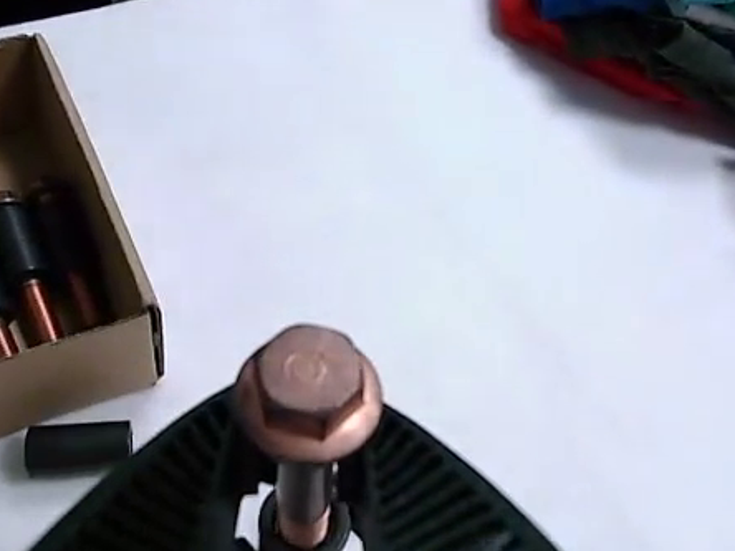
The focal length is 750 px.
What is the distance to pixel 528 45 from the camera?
1.586 ft

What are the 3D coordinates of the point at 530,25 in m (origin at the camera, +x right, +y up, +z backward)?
(0.100, 0.154, -0.466)

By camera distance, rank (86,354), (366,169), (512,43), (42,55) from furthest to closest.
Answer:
(512,43) → (366,169) → (42,55) → (86,354)

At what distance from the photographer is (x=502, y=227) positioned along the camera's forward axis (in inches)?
15.13

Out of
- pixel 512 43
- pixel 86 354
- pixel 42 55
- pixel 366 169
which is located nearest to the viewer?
pixel 86 354

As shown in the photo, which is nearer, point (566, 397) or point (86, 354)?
point (86, 354)

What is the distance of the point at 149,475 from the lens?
0.10 meters

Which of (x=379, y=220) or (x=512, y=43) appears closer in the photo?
(x=379, y=220)

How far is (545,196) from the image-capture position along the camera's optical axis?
1.326 ft

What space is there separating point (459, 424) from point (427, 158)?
15.9 centimetres

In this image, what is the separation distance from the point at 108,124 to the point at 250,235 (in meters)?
0.10

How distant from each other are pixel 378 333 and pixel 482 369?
0.158ft

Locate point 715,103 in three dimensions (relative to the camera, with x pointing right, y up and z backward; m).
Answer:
(0.197, 0.098, -0.433)

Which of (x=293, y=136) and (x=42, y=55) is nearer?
(x=42, y=55)

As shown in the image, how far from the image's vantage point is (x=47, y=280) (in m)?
0.30

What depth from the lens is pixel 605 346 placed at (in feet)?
1.15

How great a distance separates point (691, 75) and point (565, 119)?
0.227ft

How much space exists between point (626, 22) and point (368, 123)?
0.16m

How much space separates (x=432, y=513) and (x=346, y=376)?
0.02 m

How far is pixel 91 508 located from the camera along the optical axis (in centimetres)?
9.4

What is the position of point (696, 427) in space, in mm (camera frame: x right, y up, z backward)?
(143, -66, -331)

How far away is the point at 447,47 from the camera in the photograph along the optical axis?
0.47m

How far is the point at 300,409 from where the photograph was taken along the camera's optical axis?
105 millimetres
